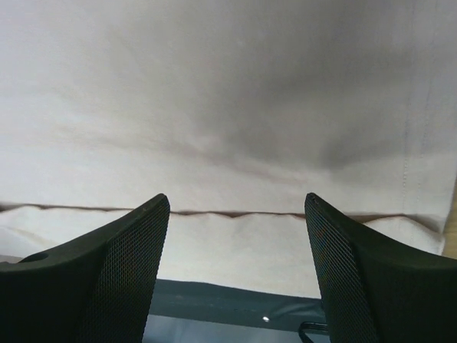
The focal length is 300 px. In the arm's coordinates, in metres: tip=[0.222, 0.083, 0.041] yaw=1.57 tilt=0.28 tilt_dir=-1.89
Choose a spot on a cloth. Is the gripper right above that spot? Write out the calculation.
Cloth: at (224, 93)
Going straight down, the gripper lands at: (249, 160)
Gap right in the image ≈ -0.011 m
Gap up in the image ≈ 0.043 m
Image right, in the arm's axes = (cos(yaw), sin(yaw)) = (cos(1.57), sin(1.57)) = (0.001, 1.000)
Image up, in the arm's axes = (-sin(yaw), cos(yaw)) = (-1.000, 0.001)
Move = gap right * image right + gap up * image up = -0.011 * (0.001, 1.000) + 0.043 * (-1.000, 0.001) = (-0.043, -0.011) m
New position = tip + move = (0.222, 0.083) + (-0.043, -0.011) = (0.179, 0.072) m
Distance to move = sqrt((-0.043)^2 + (-0.011)^2) = 0.044 m
Lined up (within 0.02 m)? 0.044 >= 0.02, so no
